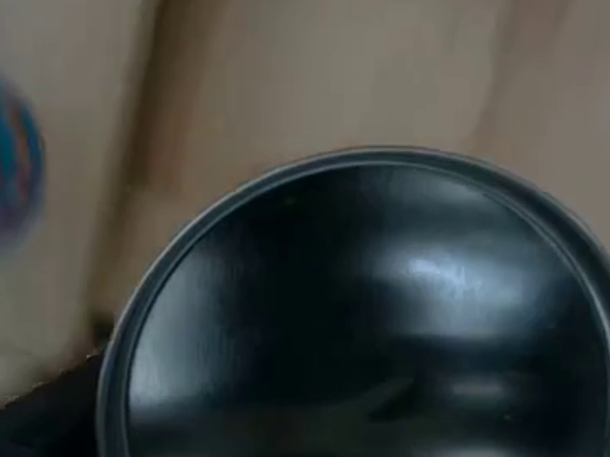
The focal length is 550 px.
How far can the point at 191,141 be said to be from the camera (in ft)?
0.771

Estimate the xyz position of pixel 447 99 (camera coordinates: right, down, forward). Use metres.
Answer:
(0.058, -0.053, 0.227)

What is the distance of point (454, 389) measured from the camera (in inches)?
2.96

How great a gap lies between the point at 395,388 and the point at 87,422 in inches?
1.58

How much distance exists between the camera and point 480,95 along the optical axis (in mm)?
226

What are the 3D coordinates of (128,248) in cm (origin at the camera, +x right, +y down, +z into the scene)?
(-7.7, 0.9, 23.9)

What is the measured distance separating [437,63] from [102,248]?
0.493 feet

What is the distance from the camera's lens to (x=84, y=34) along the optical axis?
19.1cm

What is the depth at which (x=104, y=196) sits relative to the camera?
0.640 feet

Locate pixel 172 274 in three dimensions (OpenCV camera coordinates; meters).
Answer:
(-0.018, 0.006, 0.076)

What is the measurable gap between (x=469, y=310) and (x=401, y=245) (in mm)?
13

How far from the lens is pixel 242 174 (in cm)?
23.4

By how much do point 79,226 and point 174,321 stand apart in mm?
136

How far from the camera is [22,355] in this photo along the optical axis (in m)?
0.198

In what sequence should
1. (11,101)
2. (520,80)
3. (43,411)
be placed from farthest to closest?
(520,80) → (11,101) → (43,411)

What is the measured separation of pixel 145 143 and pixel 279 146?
0.057 m

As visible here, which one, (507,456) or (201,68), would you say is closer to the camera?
(507,456)

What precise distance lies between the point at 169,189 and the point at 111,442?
17.7cm

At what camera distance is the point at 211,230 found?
0.254 feet

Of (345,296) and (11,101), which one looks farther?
(11,101)

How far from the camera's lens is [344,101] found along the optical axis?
0.230 meters

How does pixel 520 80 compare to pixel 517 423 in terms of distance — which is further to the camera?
pixel 520 80

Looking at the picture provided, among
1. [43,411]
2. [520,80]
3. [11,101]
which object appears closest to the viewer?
[43,411]
